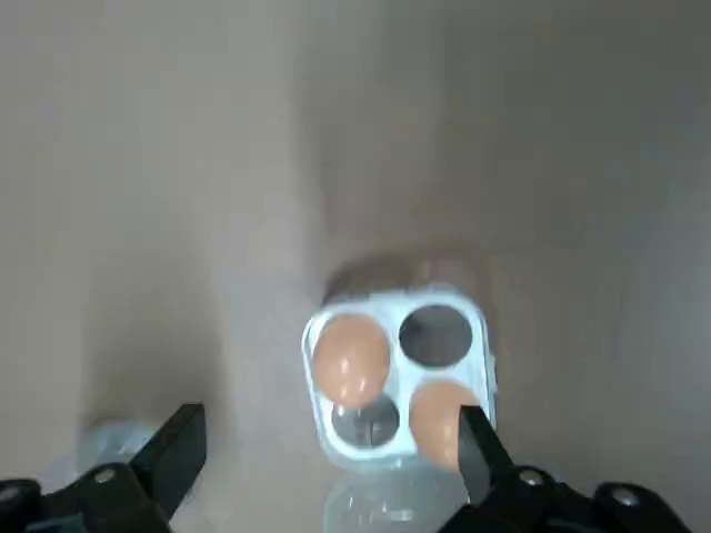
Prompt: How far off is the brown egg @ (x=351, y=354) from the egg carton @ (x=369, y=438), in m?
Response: 0.068

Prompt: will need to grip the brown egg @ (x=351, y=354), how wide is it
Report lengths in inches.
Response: 1.6

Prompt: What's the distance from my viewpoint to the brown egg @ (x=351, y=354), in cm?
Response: 22.6

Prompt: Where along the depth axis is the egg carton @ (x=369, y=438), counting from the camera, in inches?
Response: 10.3

